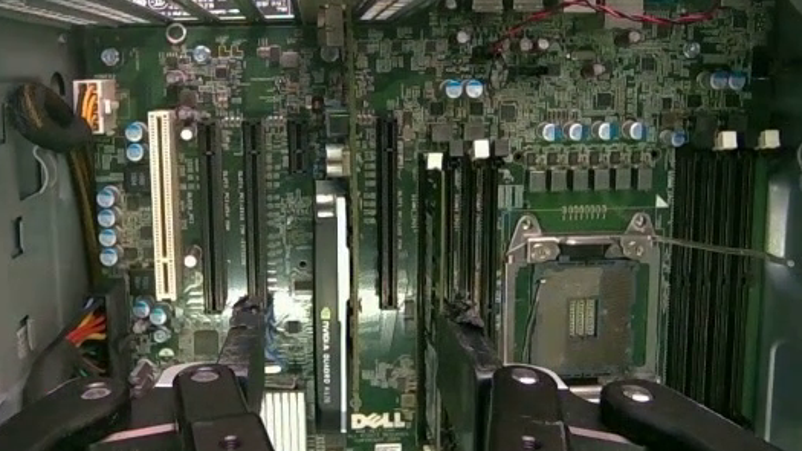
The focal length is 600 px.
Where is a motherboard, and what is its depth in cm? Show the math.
Position in the image: (300, 191)
Edge pixels: (105, 266), (750, 195)
Span in pixels = √((750 - 105)² + (266 - 195)²) = 649 px
Physical span ≈ 30.7 cm
Depth = focal length · physical span / span in pixels = 600 · 30.7 / 649 = 28.4 cm
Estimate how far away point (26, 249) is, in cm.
22.9
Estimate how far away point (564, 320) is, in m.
0.29
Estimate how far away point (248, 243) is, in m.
0.28
